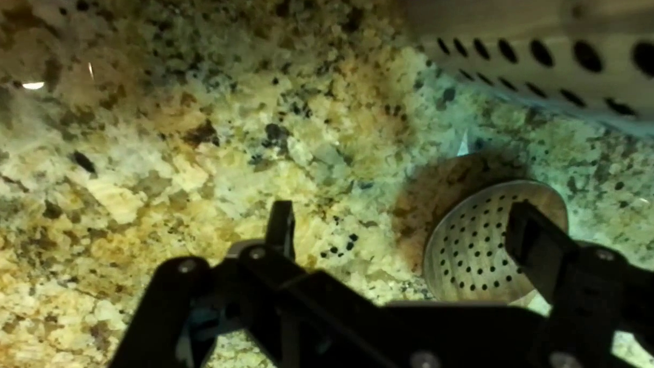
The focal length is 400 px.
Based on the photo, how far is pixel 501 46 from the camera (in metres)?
0.110

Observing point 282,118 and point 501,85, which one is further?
point 282,118

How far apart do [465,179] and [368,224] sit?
56 mm

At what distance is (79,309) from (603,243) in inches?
11.59

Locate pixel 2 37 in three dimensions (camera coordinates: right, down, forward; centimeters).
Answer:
(-12.9, -5.8, 15.8)

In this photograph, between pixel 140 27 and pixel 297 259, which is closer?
pixel 140 27

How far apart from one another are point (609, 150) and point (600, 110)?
0.146 meters

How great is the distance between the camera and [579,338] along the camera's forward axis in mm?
76

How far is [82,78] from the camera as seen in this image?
0.167m

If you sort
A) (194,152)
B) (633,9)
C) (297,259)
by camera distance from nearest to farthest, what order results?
(633,9) < (194,152) < (297,259)

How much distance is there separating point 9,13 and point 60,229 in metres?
0.095

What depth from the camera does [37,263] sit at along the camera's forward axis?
0.635 ft

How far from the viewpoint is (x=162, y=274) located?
10.4 cm

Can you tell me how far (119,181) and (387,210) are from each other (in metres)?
0.131

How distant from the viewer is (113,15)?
0.527 ft

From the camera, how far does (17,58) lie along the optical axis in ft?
0.530

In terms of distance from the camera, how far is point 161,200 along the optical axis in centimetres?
19.0

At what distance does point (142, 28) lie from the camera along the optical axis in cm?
16.3

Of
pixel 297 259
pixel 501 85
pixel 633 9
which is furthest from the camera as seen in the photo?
pixel 297 259

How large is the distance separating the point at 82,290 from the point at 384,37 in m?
0.194

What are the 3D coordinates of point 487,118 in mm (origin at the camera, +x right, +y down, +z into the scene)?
(80, -33, 197)

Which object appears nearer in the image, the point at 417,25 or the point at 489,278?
the point at 417,25

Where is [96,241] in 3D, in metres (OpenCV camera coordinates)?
(-0.112, 0.028, 0.193)
